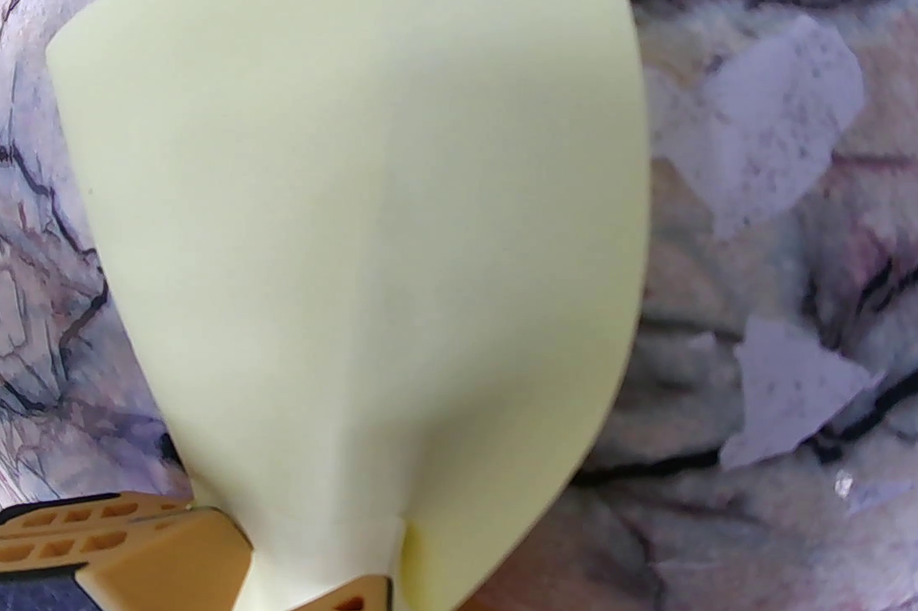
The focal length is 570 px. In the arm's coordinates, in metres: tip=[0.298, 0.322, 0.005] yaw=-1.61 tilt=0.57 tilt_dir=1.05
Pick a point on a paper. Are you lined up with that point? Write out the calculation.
Paper: at (354, 132)
Going straight down, the gripper lands at: (416, 550)
Offset right in the image ≈ -0.010 m
Offset up in the image ≈ 0.071 m
Image right, in the arm's axes = (cos(yaw), sin(yaw)) = (cos(-1.61), sin(-1.61)) = (-0.039, -0.999)
Image up, in the arm's axes = (-sin(yaw), cos(yaw)) = (0.999, -0.039)
Move = offset right × image right + offset up × image up = -0.010 × (-0.039, -0.999) + 0.071 × (0.999, -0.039) = (0.071, 0.007) m
Goal = tip + move = (0.298, 0.322) + (0.071, 0.007) = (0.369, 0.329) m
Distance to move = √(0.071² + 0.007²) = 0.071 m
Lined up (within 0.02 m)? 0.071 ≥ 0.02, so no
